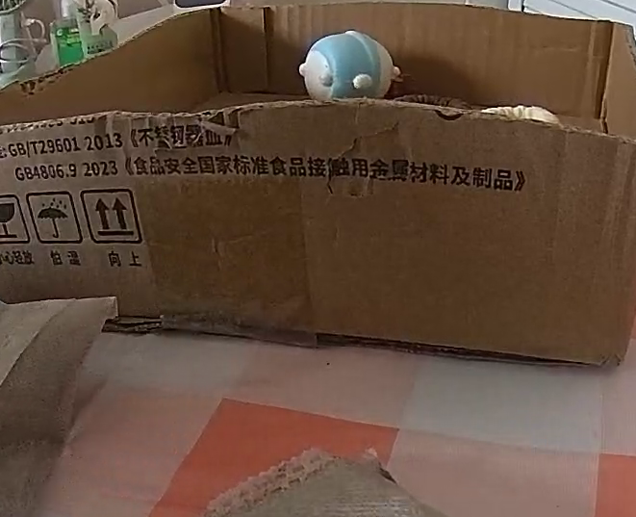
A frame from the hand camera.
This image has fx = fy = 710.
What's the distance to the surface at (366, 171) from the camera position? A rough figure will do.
About 0.20 metres.
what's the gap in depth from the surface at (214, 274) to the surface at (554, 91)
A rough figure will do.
About 0.17 metres.
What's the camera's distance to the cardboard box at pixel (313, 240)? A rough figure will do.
About 0.21 metres.
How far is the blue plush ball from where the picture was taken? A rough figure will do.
About 0.39 metres.
